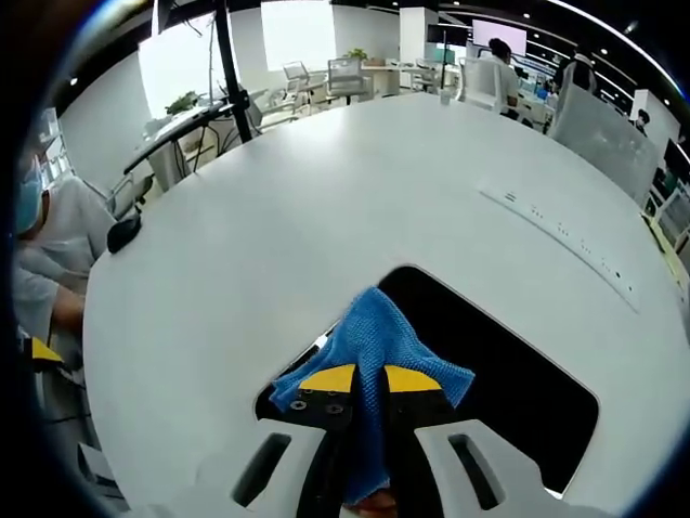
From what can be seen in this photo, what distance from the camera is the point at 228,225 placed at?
250 millimetres

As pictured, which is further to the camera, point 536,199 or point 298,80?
point 298,80

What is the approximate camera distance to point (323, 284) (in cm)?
18.5

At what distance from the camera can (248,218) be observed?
0.25 metres

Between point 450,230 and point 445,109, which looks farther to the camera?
point 445,109

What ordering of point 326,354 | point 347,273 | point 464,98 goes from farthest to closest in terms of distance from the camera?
point 464,98 > point 347,273 > point 326,354

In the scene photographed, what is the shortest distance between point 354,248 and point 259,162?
0.907ft

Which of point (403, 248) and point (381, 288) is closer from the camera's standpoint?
point (381, 288)

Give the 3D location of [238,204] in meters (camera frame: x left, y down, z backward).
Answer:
(0.143, -0.073, -0.278)

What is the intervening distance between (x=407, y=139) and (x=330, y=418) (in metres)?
0.43

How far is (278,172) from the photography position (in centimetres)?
31.9

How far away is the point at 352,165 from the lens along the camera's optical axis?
1.014 ft

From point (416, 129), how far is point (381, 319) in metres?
0.43

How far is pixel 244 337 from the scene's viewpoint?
0.16 metres

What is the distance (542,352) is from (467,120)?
598 millimetres

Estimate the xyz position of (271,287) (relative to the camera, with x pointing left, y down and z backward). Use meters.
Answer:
(0.063, 0.024, -0.188)

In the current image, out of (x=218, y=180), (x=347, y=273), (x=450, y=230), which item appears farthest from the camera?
(x=218, y=180)

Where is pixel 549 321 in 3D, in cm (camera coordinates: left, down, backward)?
(-17.8, 5.4, -13.4)

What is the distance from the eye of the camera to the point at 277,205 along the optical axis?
0.26 m

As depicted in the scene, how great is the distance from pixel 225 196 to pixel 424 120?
456mm

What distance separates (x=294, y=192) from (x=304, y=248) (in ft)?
0.34

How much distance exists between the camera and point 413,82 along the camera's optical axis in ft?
11.79

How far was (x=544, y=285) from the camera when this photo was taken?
157 millimetres
